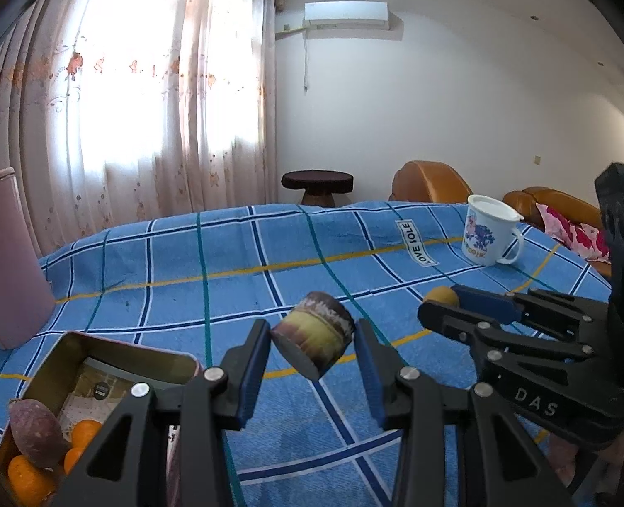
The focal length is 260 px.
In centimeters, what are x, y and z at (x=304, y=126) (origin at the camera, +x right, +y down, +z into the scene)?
(-7.3, -125.5, 227.8)

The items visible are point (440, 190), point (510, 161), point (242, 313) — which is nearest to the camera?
point (242, 313)

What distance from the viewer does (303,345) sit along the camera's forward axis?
0.100 meters

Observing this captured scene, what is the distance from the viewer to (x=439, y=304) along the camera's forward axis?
135mm

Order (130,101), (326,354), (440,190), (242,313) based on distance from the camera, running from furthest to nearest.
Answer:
1. (440,190)
2. (130,101)
3. (242,313)
4. (326,354)

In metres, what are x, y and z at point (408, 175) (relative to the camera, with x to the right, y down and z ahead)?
(0.640, -0.526, 1.550)

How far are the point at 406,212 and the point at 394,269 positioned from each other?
0.128 metres

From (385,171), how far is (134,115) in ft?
6.993

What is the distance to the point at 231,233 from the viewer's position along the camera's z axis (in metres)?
0.330

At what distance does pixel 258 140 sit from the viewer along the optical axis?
6.473 ft

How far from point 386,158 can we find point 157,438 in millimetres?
2525

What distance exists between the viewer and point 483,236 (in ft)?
1.095

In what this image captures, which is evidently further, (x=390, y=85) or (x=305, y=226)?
(x=390, y=85)

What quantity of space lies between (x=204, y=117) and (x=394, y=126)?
1.694 metres

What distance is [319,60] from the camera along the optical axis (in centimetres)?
195.1

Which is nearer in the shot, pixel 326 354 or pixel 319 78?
pixel 326 354

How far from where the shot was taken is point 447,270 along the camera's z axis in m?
0.334

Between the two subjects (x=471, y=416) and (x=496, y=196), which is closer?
(x=471, y=416)

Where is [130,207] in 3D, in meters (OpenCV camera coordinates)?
(-0.827, -0.219, 0.927)

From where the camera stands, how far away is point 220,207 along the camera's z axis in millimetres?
1626

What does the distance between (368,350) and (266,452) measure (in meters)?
0.106

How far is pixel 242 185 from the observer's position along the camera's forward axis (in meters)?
1.956

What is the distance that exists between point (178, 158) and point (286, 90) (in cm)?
158.1
